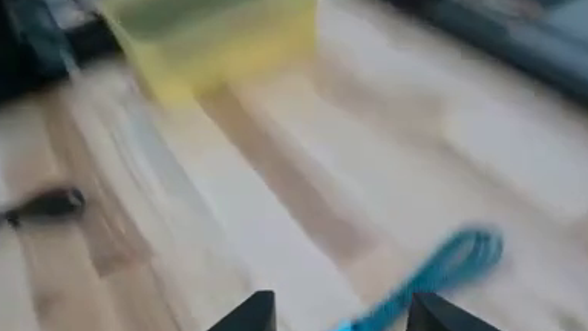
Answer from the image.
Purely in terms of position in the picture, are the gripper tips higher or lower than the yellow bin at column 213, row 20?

lower

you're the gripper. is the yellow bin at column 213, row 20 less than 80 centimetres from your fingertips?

yes

